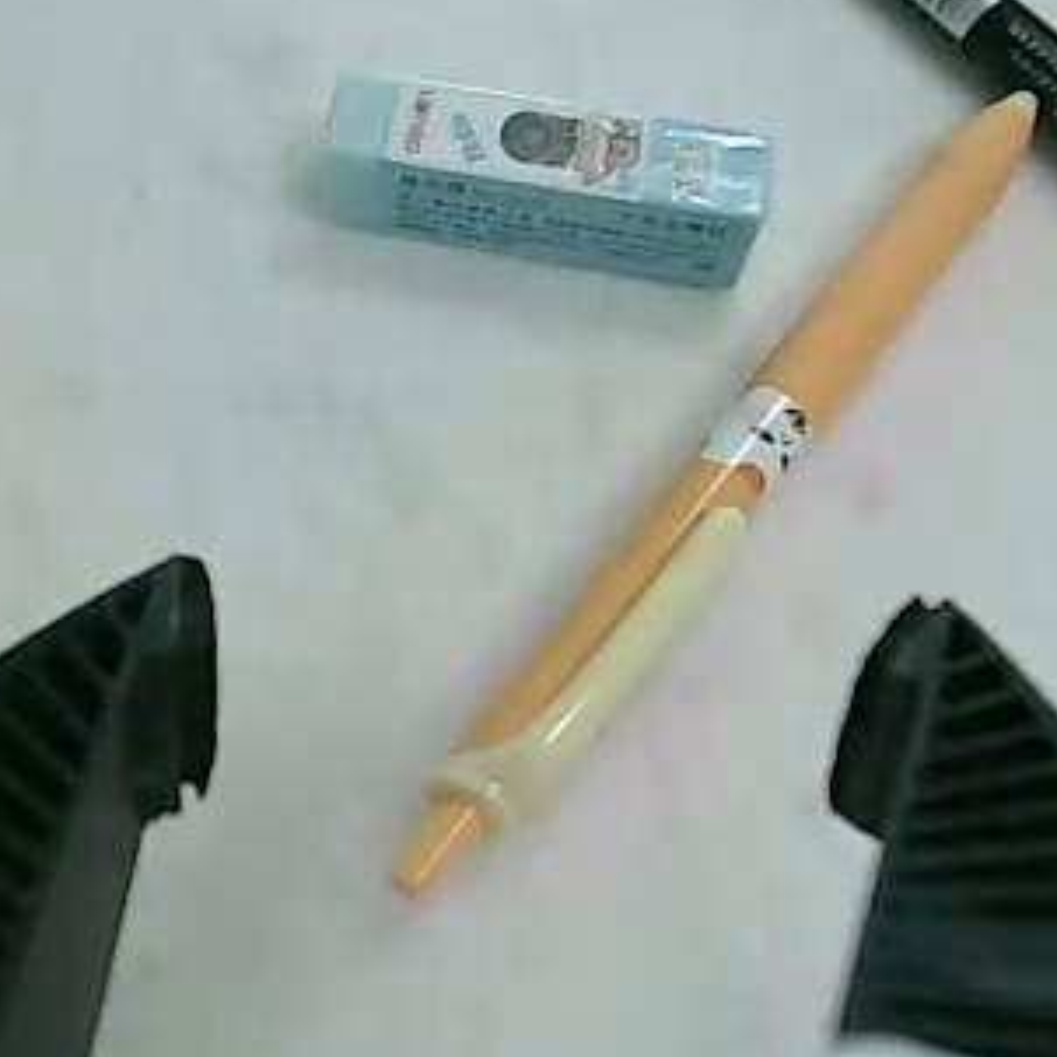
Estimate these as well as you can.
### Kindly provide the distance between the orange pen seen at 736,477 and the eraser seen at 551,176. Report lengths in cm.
4.4

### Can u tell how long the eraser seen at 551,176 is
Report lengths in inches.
2.2

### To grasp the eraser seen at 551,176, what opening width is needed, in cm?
2.0

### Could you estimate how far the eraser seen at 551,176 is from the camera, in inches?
7.7

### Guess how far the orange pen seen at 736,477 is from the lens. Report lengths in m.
0.181

